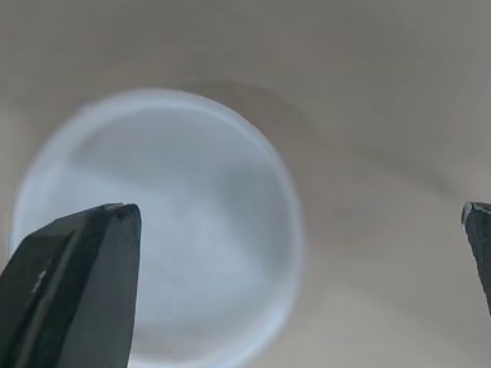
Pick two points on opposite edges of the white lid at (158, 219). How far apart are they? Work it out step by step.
True size ≈ 6.7 cm
Opposite edges: (70, 118), (267, 343)
Size in the image = √((267 - 70)² + (343 - 118)²) = 299 px
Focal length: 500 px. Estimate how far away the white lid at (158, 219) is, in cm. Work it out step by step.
Depth = focal length · true size / size in the image = 500 · 6.7 / 299 = 11.2 cm
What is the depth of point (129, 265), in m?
0.09
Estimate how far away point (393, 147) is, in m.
0.12
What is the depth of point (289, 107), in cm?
11.8
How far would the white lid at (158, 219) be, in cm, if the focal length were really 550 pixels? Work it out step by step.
Depth = focal length · true size / size in the image = 550 · 6.7 / 299 = 12.3 cm
